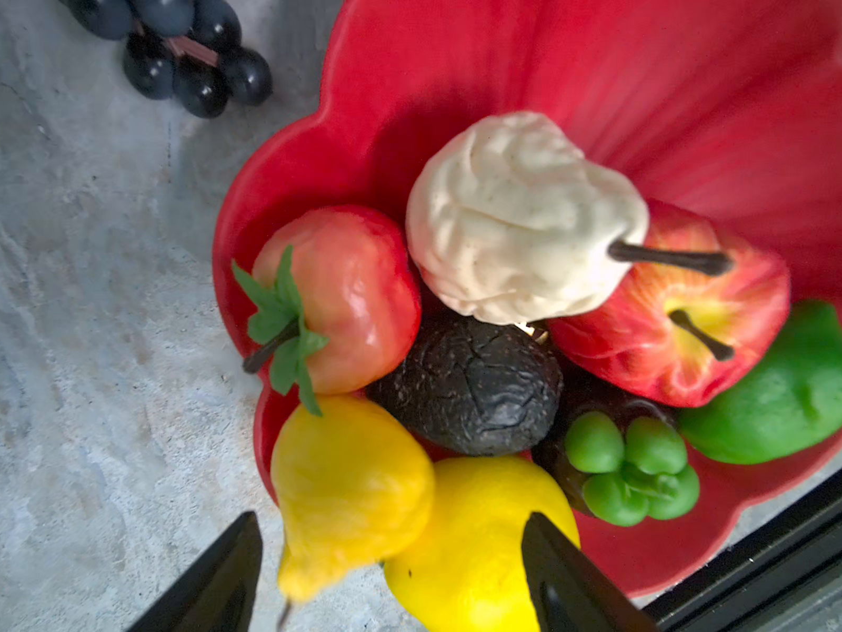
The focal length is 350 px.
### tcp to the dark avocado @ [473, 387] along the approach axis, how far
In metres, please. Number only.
0.044

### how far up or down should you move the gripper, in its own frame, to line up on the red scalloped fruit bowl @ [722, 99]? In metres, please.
up by 0.098

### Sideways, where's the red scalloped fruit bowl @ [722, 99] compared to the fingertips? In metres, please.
right by 0.121

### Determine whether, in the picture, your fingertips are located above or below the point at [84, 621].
above

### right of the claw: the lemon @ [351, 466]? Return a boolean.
false

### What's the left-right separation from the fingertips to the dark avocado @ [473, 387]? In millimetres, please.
right by 30

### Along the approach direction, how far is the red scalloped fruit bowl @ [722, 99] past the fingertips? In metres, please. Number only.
0.088

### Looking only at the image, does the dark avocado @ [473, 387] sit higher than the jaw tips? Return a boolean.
true

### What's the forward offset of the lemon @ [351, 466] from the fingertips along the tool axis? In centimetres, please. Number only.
1.5

